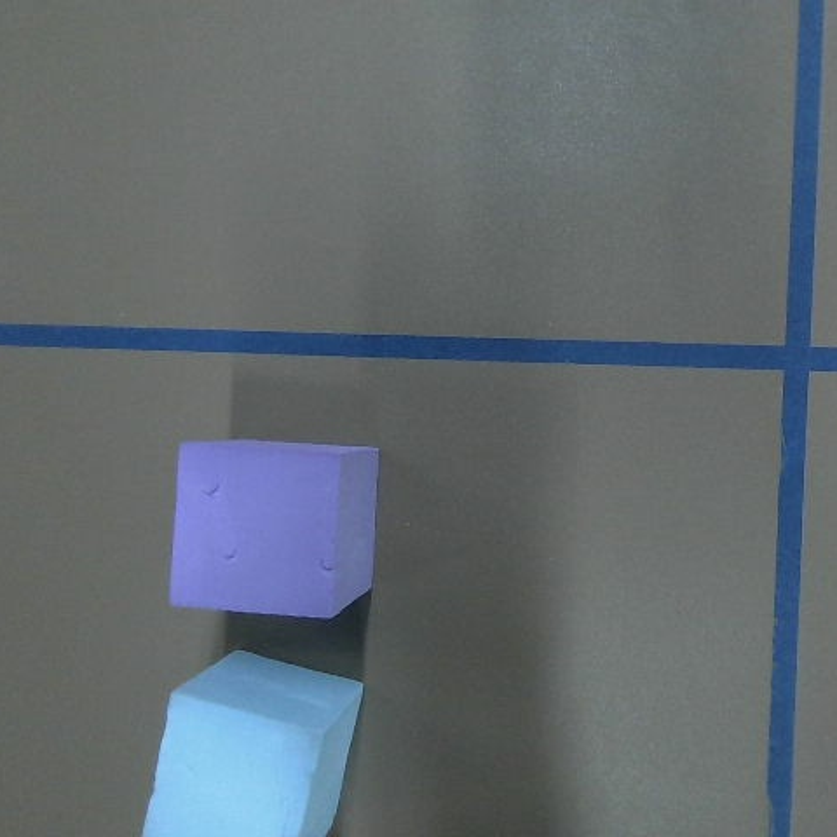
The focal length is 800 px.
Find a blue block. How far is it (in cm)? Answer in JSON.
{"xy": [253, 752], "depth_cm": 29.1}
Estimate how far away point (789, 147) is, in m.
0.33
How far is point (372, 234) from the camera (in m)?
0.35
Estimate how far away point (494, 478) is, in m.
0.34
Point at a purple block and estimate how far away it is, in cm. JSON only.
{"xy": [271, 529], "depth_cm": 29.0}
